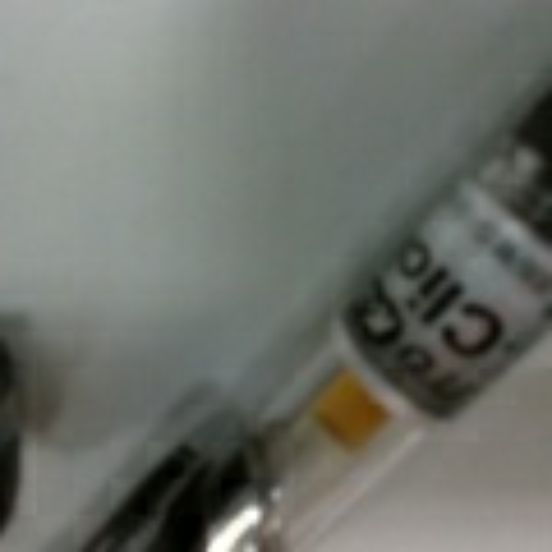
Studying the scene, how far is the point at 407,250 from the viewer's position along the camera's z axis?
0.05 m

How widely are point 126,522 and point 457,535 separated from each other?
0.03 m

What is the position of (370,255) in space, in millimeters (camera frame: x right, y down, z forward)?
(6, -3, 57)

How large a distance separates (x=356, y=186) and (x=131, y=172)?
17 millimetres

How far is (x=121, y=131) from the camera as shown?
0.05m

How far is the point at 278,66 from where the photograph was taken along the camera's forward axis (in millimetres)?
50

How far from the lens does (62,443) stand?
0.211 feet

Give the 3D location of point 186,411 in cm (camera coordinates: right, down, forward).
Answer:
(-1.0, 1.0, 6.3)

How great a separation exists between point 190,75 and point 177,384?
0.087 ft

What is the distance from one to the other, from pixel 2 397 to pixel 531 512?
0.05 metres

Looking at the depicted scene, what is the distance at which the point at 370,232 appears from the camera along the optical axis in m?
0.06

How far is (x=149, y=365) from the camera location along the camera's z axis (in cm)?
6.1

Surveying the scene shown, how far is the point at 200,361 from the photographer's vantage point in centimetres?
6.1

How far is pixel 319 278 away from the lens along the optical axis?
58 mm

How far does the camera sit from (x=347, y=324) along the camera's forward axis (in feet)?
0.17

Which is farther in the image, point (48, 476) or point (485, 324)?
point (48, 476)

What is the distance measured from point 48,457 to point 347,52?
0.145 ft

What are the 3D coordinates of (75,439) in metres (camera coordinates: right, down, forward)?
(-0.020, 0.013, 0.064)
